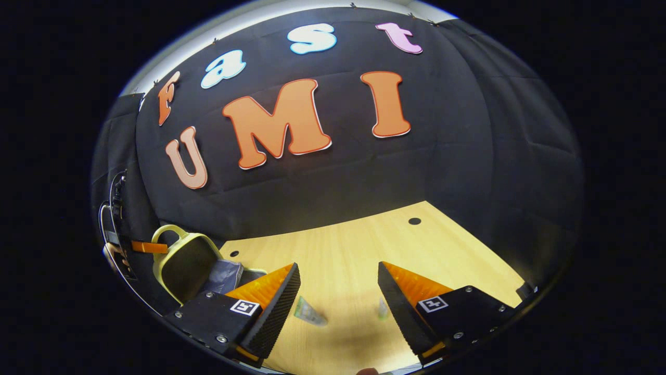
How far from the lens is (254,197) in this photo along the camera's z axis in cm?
65.6

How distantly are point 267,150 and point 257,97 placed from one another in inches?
9.12

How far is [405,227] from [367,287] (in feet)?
1.075

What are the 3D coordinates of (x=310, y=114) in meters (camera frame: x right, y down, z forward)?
(-0.078, -0.304, 0.517)

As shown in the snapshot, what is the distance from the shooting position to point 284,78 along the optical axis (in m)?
0.439

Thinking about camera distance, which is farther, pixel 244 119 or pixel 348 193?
pixel 348 193

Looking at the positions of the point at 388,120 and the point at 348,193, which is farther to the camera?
the point at 348,193

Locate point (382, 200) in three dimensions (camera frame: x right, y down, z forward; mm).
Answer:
(218, 43, 724)

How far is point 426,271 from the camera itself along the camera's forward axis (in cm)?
37.7

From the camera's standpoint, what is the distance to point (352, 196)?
0.698 m

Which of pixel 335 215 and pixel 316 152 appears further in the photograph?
pixel 335 215

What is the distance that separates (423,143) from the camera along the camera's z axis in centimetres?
60.4

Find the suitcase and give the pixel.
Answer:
[182,263]

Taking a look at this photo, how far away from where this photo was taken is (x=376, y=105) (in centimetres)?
52.1

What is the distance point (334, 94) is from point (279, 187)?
1.491 feet

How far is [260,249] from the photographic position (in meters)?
0.664

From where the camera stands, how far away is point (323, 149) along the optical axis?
1.931 ft

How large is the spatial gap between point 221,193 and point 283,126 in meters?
0.434
